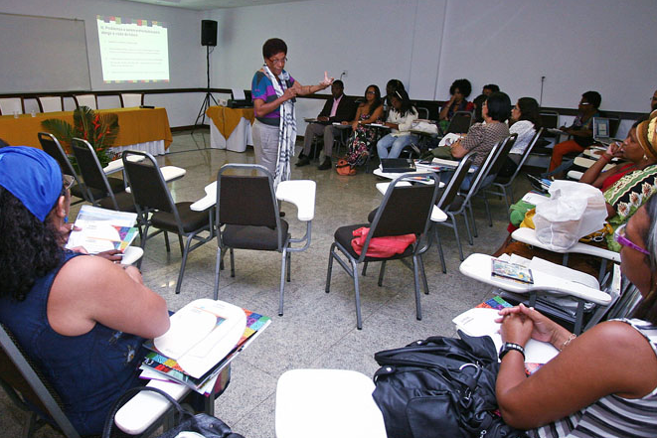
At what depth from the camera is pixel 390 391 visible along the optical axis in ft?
3.38

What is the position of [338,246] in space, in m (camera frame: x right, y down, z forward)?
(0.04, 0.18, 2.78)

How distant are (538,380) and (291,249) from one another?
1.78 m

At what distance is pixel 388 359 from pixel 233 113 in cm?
680

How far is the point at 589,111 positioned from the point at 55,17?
876cm

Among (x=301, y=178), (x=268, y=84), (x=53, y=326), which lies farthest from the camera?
(x=301, y=178)

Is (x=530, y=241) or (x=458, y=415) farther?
(x=530, y=241)

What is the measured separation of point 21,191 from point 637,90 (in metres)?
7.60

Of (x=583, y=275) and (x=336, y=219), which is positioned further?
(x=336, y=219)

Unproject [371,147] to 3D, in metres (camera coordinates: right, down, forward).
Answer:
(0.63, -1.18, 7.04)

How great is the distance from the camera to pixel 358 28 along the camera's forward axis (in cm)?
808

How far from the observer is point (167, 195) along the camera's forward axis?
251 centimetres

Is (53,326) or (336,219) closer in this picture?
(53,326)

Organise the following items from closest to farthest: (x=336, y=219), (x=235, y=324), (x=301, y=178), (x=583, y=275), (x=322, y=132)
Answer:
(x=235, y=324) < (x=583, y=275) < (x=336, y=219) < (x=301, y=178) < (x=322, y=132)

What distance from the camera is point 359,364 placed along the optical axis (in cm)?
221

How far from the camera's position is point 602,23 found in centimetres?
643

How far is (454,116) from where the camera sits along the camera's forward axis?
650 centimetres

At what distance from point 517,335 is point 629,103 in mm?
6714

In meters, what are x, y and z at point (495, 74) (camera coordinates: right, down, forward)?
(2.60, -2.33, 7.25)

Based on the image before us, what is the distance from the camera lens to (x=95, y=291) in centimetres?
93

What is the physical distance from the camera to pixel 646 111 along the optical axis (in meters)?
6.48

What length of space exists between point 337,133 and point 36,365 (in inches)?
261

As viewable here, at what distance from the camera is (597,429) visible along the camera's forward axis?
91 centimetres
